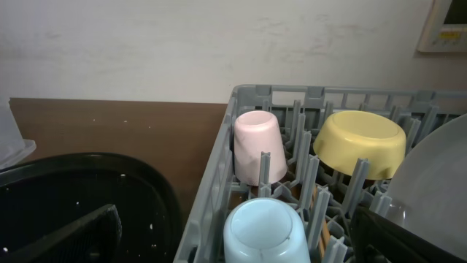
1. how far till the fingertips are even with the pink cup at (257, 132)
~198 mm
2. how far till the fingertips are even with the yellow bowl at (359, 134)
~194 mm
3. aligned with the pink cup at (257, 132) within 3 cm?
No
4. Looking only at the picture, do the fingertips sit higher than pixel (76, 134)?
No
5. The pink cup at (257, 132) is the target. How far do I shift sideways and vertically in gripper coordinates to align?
Right by 31 mm; down by 54 mm
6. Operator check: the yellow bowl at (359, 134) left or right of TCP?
Right
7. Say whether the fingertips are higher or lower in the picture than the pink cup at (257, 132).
Lower
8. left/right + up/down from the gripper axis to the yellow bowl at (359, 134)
Right by 158 mm; down by 55 mm
